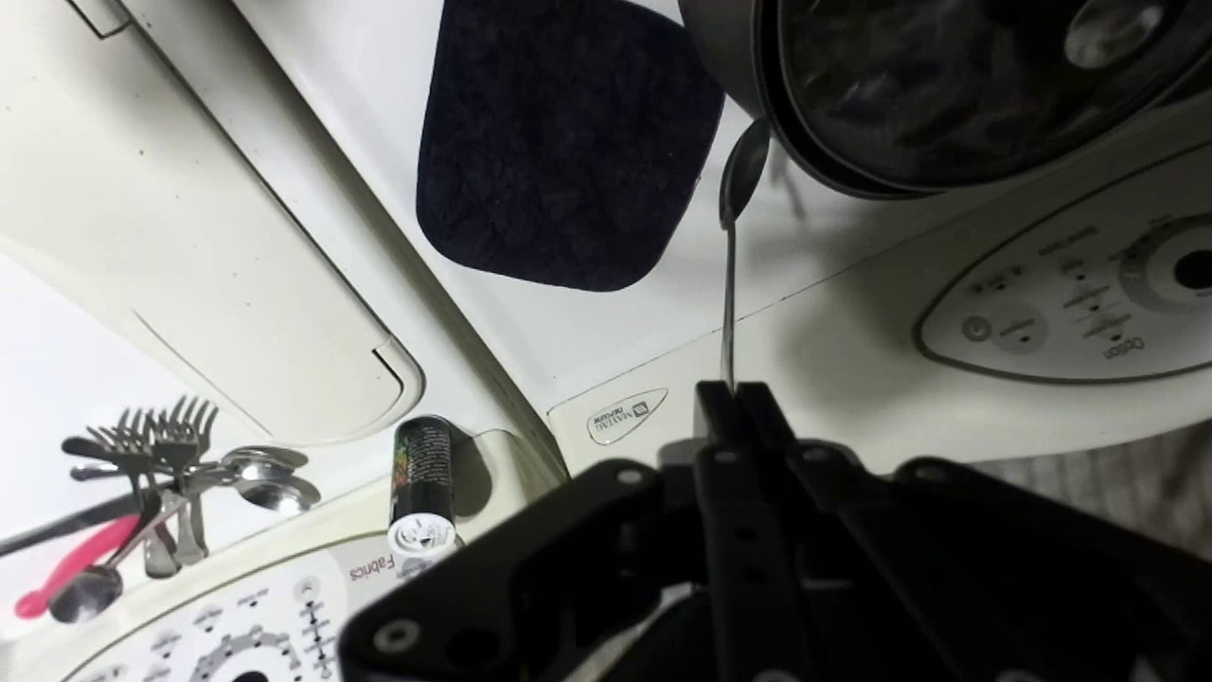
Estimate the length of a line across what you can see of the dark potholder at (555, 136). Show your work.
Real size ≈ 15.6 cm
Opposite edges: (426, 115), (704, 161)
Apparent size = √((704 − 426)² + (161 − 115)²) = 282 px
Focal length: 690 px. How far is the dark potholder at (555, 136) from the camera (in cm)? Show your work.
Distance = focal length × real size ÷ apparent size = 690 × 15.6 ÷ 282 = 38.2 cm
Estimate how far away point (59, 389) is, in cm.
40.3
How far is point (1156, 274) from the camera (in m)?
0.454
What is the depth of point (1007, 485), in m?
0.117
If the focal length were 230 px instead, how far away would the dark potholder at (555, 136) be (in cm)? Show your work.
Distance = focal length × real size ÷ apparent size = 230 × 15.6 ÷ 282 = 12.7 cm
